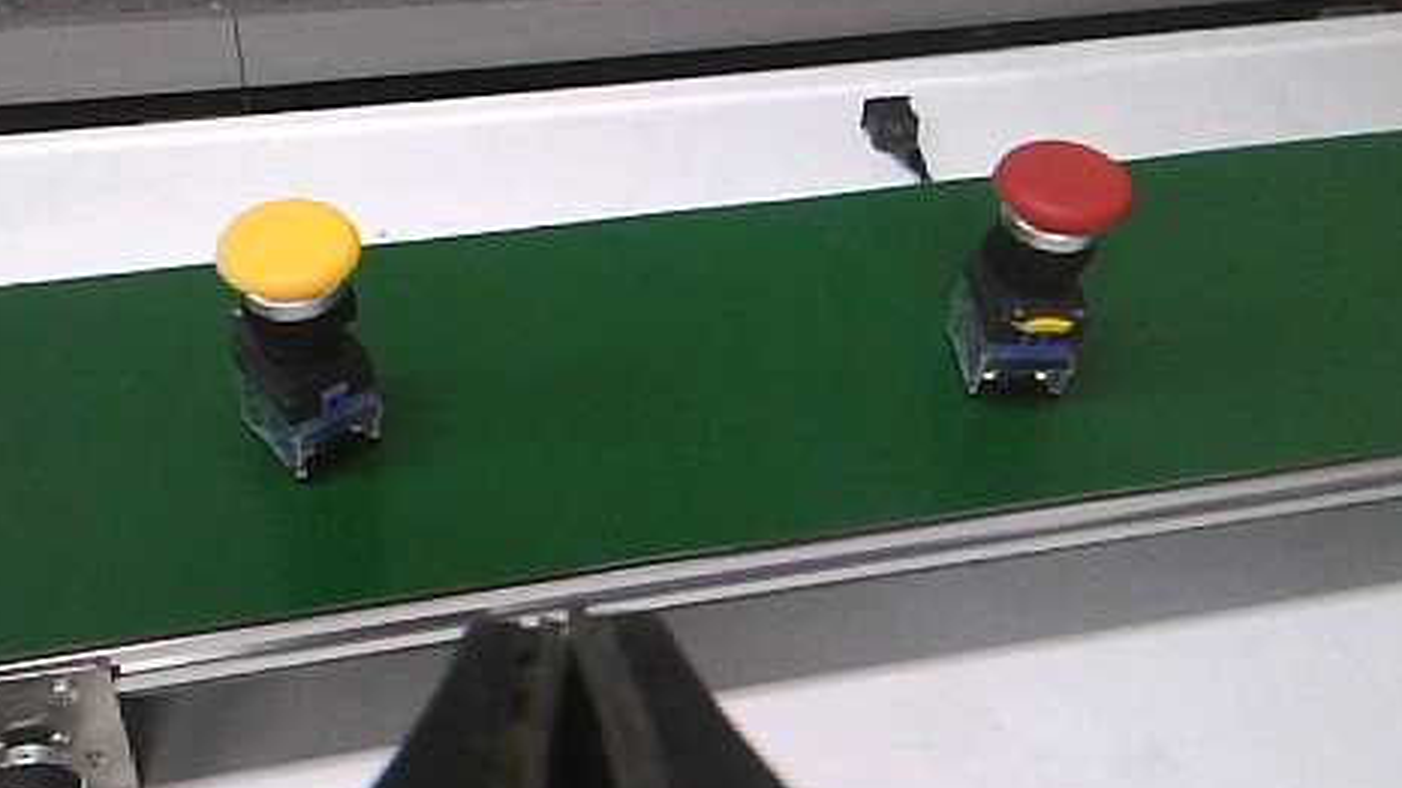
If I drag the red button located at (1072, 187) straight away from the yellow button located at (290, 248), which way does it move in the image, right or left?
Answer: Right.
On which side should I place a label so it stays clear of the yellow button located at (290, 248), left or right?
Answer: Right.
